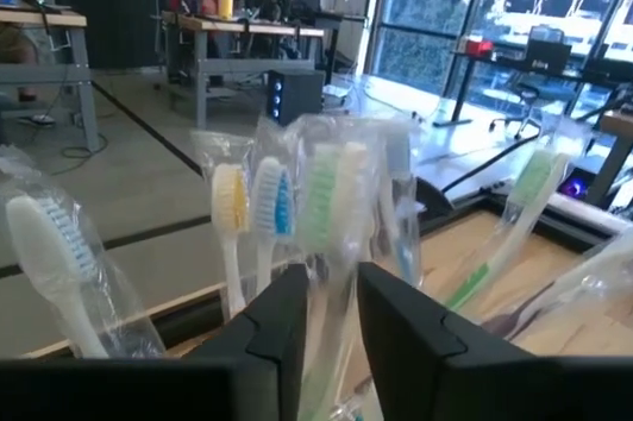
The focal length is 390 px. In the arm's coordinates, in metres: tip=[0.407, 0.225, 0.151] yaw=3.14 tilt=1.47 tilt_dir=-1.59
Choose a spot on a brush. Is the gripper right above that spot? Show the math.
Brush: pixel (271, 184)
Spot straight below the gripper: (331, 295)
Gap right in the picture ≈ -0.022 m
Gap up in the picture ≈ 0.030 m
Picture right, in the arm's axes = (cos(yaw), sin(yaw)) = (cos(3.14), sin(3.14)) = (-1.000, 0.002)
Picture up, in the arm's axes = (-sin(yaw), cos(yaw)) = (-0.002, -1.000)
Move = gap right × picture right + gap up × picture up = -0.022 × (-1.000, 0.002) + 0.030 × (-0.002, -1.000) = (0.022, -0.030) m
Target = tip + move = (0.407, 0.225) + (0.022, -0.030) = (0.429, 0.195) m
Distance to move = √(0.022² + (-0.030)²) = 0.037 m
Lined up (within 0.02 m)? 0.037 ≥ 0.02, so no
